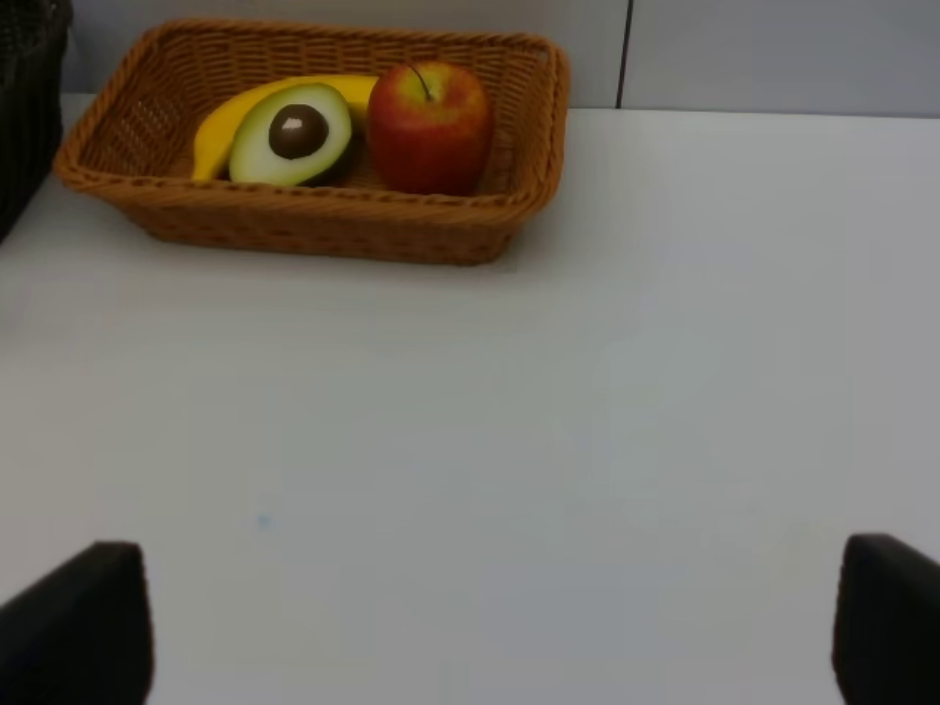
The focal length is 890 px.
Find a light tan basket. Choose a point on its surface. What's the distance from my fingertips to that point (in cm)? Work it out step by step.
Where the fingertips would meet: at (491, 577), depth ≈ 12.0 cm
Light tan basket: at (316, 221), depth ≈ 53.8 cm
Ahead = object depth − fingertip depth = 53.8 − 12.0 = 41.8 cm
Right of the fingertips ≈ -9.7 cm
Down from the fingertips ≈ -11.0 cm
Straight-line distance = √(ahead² + right² + down²) = √(41.8² + (-9.7)² + (-11.0)²) = 44.3 cm
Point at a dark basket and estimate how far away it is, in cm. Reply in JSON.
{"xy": [22, 88], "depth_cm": 54.1}
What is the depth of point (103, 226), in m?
0.589
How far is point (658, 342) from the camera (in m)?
0.534
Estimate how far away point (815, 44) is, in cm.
66.0
